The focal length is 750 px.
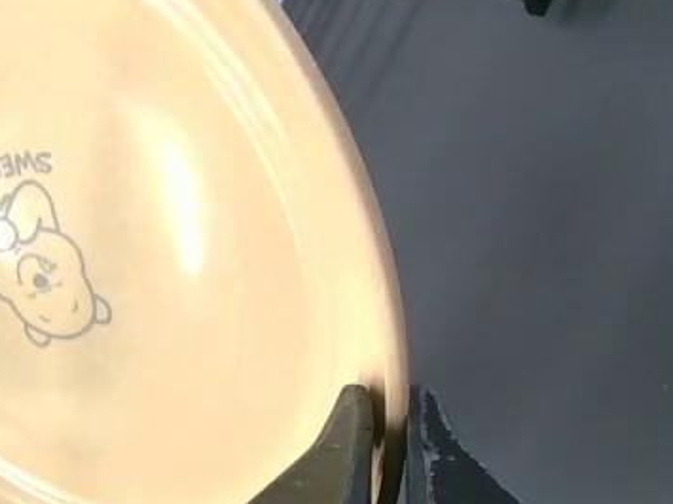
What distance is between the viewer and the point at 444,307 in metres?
0.304

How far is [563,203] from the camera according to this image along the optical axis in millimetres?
280

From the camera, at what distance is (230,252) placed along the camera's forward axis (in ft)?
0.509

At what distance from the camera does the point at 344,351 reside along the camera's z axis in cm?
14.3

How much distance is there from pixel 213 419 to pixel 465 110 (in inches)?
7.94

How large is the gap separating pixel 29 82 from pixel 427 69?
21.6 centimetres

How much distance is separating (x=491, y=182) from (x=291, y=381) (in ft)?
0.573

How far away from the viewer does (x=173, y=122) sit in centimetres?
15.2

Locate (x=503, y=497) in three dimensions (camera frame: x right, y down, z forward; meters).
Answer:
(0.020, 0.030, 0.087)

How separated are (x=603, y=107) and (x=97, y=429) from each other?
211 mm

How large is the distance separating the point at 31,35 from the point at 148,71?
0.029 m

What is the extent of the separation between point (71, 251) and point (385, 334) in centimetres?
8.6

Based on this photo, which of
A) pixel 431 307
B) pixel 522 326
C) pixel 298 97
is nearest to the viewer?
pixel 298 97

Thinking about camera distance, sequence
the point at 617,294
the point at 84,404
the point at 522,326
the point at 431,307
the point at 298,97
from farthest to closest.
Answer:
the point at 431,307, the point at 522,326, the point at 617,294, the point at 84,404, the point at 298,97

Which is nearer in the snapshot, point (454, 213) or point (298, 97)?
point (298, 97)

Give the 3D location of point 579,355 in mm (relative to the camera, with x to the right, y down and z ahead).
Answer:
(88, 37, 260)

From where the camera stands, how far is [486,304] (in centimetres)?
29.1

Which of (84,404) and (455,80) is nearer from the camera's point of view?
(84,404)

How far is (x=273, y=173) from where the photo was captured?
14.3cm

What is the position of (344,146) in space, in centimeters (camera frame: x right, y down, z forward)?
(0.1, -1.6, 11.8)

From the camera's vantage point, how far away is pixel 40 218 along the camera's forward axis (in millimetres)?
174

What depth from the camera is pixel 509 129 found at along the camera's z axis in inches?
12.07

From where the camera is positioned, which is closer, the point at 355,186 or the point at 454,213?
the point at 355,186
